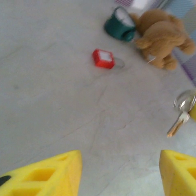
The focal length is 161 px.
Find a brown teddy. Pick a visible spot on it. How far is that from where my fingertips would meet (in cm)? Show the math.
Where the fingertips would meet: pixel (120, 159), depth ~ 9.3 cm
Brown teddy: pixel (162, 34), depth ~ 45.6 cm
Forward = object depth - fingertip depth = 45.6 - 9.3 = 36.3 cm
Right of the fingertips ~ 12.3 cm
Down from the fingertips ~ -21.7 cm
Distance = sqrt(forward**2 + right**2 + down**2) = sqrt(36.3**2 + 12.3**2 + (-21.7)**2) = 44.0 cm
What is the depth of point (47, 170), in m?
0.07
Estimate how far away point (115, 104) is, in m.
0.35
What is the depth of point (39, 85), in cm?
26.7
